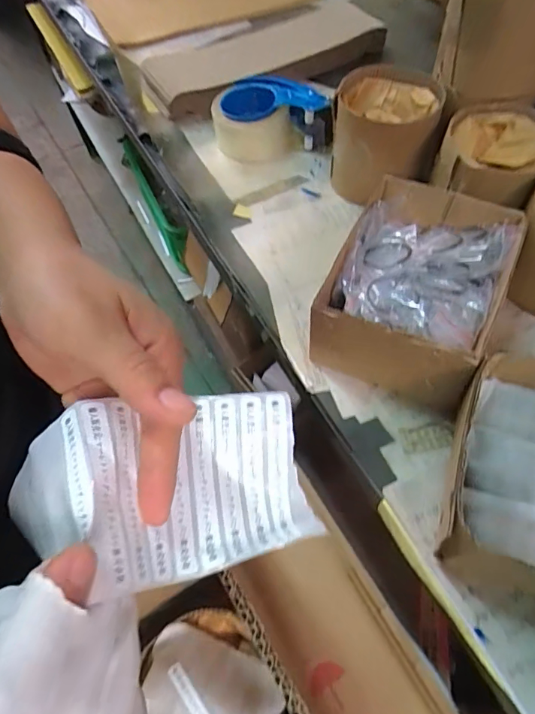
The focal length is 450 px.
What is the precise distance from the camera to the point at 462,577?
34.8 cm

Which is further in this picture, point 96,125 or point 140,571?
point 96,125

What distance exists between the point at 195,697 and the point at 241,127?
62.3cm

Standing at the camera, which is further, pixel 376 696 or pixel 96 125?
pixel 96 125

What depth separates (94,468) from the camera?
0.189 m

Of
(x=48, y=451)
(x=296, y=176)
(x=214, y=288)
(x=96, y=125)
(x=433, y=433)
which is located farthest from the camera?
(x=96, y=125)

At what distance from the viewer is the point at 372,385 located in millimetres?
444

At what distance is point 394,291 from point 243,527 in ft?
0.842

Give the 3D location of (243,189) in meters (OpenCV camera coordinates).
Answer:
(-0.031, -0.222, 0.601)

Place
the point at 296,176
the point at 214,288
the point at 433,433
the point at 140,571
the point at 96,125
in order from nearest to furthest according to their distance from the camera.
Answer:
the point at 140,571 → the point at 433,433 → the point at 296,176 → the point at 214,288 → the point at 96,125

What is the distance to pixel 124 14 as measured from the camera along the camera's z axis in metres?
0.962

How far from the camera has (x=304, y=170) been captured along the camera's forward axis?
2.007ft

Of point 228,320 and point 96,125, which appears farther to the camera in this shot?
point 96,125

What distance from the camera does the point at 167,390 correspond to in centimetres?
18.7

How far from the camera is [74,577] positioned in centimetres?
15.2

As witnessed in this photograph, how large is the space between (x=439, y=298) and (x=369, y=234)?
11.2 cm

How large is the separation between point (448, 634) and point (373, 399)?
0.385m

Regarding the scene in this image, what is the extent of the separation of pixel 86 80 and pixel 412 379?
3.280 ft

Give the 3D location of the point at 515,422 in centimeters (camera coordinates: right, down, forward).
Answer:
(20.1, 5.3, 36.8)

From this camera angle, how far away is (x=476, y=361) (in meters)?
0.353

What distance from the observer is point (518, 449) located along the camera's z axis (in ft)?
1.177

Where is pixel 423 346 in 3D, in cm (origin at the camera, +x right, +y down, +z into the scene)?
(12.6, -0.9, 36.5)

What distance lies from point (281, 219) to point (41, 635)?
0.510m
